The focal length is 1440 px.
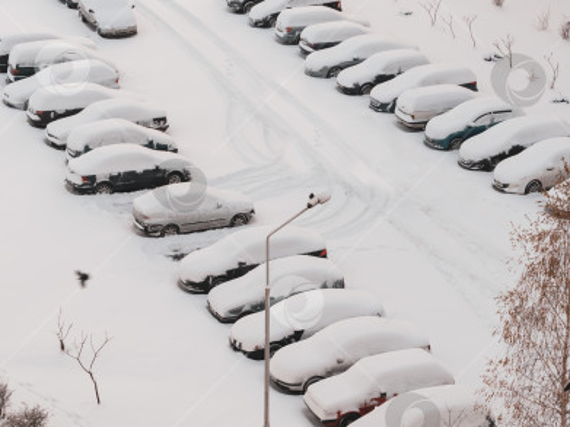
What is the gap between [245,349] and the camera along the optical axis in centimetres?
2955

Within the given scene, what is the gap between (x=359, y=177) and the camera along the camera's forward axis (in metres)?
38.6

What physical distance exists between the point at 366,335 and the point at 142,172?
1124 centimetres

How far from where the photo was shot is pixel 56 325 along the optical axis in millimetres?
31245

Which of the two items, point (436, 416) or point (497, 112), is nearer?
point (436, 416)

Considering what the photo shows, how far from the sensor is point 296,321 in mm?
29939

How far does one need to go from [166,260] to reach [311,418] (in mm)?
7998

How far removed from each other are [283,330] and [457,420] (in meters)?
5.07

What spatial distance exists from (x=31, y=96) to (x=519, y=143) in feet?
47.7

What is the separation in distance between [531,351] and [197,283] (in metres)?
9.80

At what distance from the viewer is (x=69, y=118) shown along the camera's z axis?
4127 cm

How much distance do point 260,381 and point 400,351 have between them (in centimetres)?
295

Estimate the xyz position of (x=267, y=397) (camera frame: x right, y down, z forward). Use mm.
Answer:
(-285, 3013, 23678)

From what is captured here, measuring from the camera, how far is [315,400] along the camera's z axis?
89.5 feet

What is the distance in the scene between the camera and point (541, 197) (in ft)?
121

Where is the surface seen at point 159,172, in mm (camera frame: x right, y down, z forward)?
(-3288, -1073, 38140)

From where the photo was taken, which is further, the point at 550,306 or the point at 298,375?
the point at 298,375

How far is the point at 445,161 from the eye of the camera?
129 feet

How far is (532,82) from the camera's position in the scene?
145ft

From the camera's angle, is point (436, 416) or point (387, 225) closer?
point (436, 416)

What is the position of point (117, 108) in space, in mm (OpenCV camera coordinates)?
(-4738, -2974, 41178)

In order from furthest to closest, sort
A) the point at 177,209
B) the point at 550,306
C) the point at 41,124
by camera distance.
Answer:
the point at 41,124 → the point at 177,209 → the point at 550,306

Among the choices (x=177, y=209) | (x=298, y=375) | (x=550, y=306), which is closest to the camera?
(x=550, y=306)
